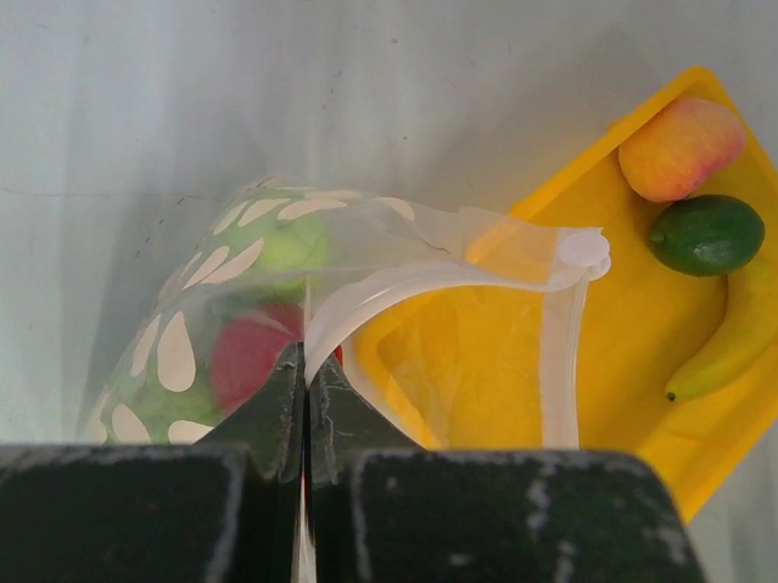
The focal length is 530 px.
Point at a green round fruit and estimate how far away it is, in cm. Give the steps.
Location: (707, 230)
Edge pixels: (706, 196), (706, 275)
Size in pixels = 275 - 196 = 79 px
True size ≈ 6.2 cm
Distance = focal length · true size / size in pixels = 530 · 6.2 / 79 = 41.6 cm
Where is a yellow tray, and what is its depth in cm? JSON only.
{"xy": [654, 312], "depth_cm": 44.1}
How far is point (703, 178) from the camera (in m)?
0.393
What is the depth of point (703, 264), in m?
0.403
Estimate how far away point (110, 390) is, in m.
0.318
